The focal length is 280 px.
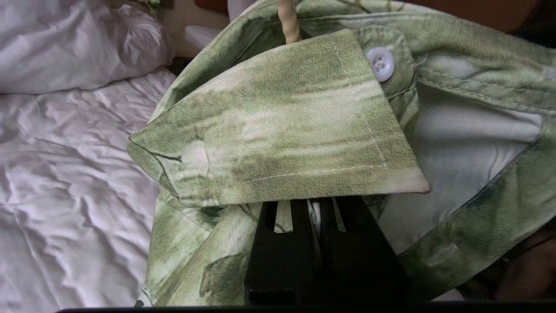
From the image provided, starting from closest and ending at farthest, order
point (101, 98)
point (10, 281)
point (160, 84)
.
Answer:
point (10, 281)
point (101, 98)
point (160, 84)

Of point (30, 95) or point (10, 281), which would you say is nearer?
point (10, 281)

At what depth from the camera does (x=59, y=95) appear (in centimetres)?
70.2

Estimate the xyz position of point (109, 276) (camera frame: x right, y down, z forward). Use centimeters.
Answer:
(-23.2, 16.1, 38.2)

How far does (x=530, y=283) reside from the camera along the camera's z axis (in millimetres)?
1015

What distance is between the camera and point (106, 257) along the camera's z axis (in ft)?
1.322

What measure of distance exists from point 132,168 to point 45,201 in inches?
5.82

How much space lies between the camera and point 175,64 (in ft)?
4.950

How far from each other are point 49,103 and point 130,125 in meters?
0.192

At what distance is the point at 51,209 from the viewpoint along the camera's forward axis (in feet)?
1.446

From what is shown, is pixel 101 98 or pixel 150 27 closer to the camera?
pixel 101 98

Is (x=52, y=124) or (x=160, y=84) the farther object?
(x=160, y=84)

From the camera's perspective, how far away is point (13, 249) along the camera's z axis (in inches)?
14.72

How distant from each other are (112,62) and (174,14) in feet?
4.055

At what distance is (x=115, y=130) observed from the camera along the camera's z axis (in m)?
0.652

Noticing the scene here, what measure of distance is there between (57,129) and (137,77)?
38.2cm

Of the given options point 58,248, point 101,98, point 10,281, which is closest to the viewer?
point 10,281

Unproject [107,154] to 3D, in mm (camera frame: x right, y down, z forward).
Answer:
(-354, -10, 577)

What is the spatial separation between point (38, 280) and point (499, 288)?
4.892 ft

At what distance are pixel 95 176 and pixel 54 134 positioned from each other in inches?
6.53

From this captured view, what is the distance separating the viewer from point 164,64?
3.559ft

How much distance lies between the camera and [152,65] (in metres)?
0.968

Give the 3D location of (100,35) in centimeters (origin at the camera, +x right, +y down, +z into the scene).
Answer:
(-48.7, -34.0, 75.8)
